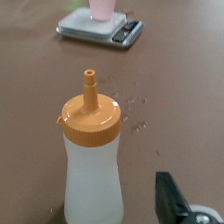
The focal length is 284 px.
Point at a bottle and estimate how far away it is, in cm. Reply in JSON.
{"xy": [92, 182], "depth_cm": 27.7}
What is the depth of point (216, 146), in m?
0.422
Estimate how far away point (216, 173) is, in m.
0.382
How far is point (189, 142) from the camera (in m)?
0.431
